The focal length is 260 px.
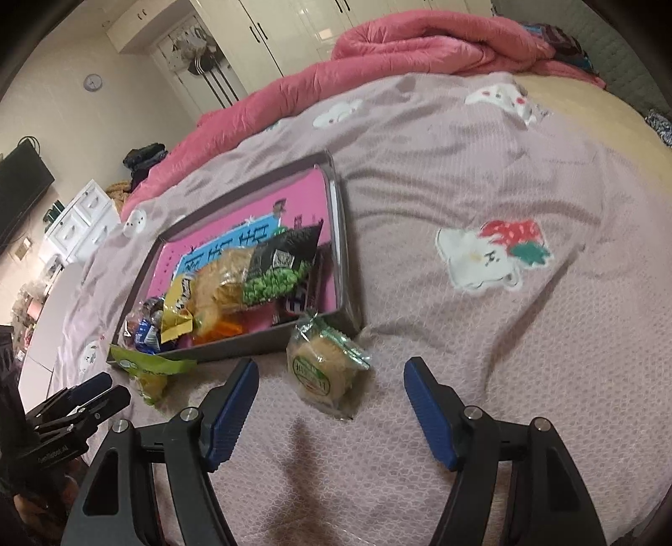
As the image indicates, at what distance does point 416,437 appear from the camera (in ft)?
0.353

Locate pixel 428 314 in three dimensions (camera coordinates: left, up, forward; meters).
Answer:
(-0.053, -0.012, 0.137)

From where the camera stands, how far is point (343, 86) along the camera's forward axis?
0.519 m

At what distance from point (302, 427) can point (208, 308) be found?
120mm

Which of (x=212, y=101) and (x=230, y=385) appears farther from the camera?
(x=212, y=101)

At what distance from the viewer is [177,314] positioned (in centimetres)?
18.6

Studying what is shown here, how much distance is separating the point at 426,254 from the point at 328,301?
0.078 metres

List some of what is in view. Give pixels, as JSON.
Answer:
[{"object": "clear-wrapped pastry", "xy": [324, 366]}]

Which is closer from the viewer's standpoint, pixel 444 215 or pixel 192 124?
pixel 444 215

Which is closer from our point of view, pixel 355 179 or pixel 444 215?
pixel 444 215

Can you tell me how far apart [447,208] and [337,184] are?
0.100 metres

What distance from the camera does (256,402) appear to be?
162 mm

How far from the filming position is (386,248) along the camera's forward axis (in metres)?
0.192

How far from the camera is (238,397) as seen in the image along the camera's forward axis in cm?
8.7

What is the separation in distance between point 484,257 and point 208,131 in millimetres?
848

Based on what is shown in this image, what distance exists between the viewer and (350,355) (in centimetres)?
12.5

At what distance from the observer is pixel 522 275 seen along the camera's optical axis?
0.434 feet

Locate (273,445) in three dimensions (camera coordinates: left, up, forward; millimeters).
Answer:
(36, -93, 136)
